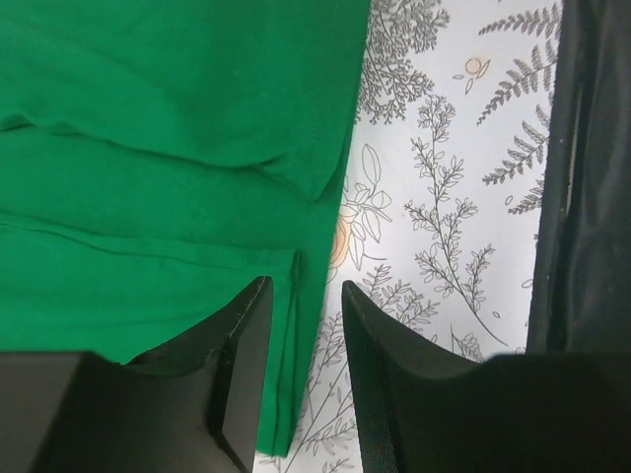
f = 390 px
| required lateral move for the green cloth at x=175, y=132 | Left. |
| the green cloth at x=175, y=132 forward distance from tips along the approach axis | 7.6 cm. |
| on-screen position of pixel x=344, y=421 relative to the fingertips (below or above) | Below. |
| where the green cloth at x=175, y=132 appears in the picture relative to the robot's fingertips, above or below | Above. |
